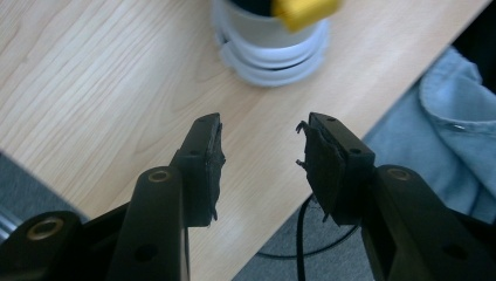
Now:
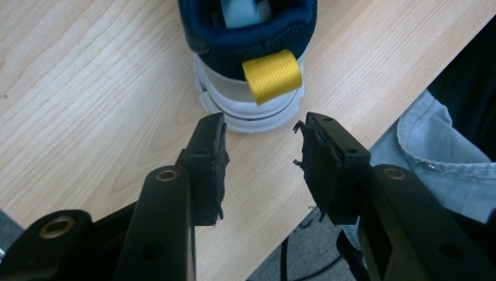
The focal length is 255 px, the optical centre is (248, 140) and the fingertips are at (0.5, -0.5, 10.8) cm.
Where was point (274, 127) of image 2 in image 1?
[298, 78]
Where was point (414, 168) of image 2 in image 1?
[439, 130]
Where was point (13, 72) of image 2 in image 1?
[31, 34]
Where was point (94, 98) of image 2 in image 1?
[112, 59]
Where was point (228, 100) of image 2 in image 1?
[252, 48]
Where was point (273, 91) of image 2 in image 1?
[310, 13]
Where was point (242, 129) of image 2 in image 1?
[265, 82]
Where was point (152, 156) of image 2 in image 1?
[173, 115]
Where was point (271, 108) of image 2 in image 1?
[298, 54]
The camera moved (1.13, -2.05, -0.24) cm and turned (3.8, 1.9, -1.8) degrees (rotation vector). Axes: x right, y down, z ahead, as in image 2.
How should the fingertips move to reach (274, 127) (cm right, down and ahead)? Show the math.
Match in image 1: (298, 78)
Lens distortion: small
With the camera's turn undone = (298, 78) rotated by (-3.8, -1.9, 1.8) degrees = (290, 97)
Disparity in y = 97 - 127 = -30 px
Pixels from centre = 97 - 140 = -43 px
Depth = (focal length · move down - pixels from centre · move ahead) / disparity = (255 · (-2.05) - (-43) · (-0.24)) / (-30) = (-522.75 - 10.32) / (-30) = -533.07 / (-30) = 17.8 cm
Right of the camera = (x - centre x) · depth / focal length = (274 - 248) · 17.8 / 255 = 1.8 cm
Down from the camera = (y - centre y) · depth / focal length = (127 - 140) · 17.8 / 255 = -0.9 cm
From the fingertips = (right, down, depth) - fingertips = (1.8, -0.9, 17.8) - (0.5, -0.5, 10.8) = (1.3, -0.4, 7.0) cm
Would closing now pinch that exact spot? no
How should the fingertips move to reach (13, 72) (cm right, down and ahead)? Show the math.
Match in image 1: (31, 34)
Lens distortion: small
With the camera's turn undone = (31, 34) rotated by (-3.8, -1.9, 1.8) degrees = (25, 44)
Disparity in y = 44 - 72 = -28 px
Pixels from centre = 44 - 140 = -96 px
Depth = (focal length · move down - pixels from centre · move ahead) / disparity = (255 · (-2.05) - (-96) · (-0.24)) / (-28) = (-522.75 - 23.04) / (-28) = -545.79 / (-28) = 19.5 cm
Right of the camera ≈ -18.1 cm
Down from the camera ≈ -5.3 cm
From the fingertips = (right, down, depth) - fingertips = (-18.1, -5.3, 19.5) - (0.5, -0.5, 10.8) = (-18.6, -4.8, 8.7) cm
Would closing now pinch that exact spot? no
